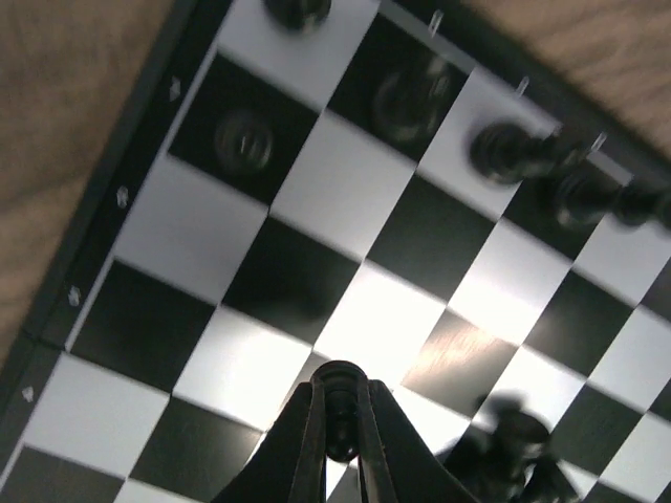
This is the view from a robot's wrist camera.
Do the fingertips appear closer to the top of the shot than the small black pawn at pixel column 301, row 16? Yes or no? No.
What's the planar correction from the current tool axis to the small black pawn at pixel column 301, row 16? It's 1.0 cm to the left and 8.3 cm up.
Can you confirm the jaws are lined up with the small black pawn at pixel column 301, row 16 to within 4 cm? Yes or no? No.
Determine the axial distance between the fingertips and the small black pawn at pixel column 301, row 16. Roughly 4.6 cm ahead of the tips.
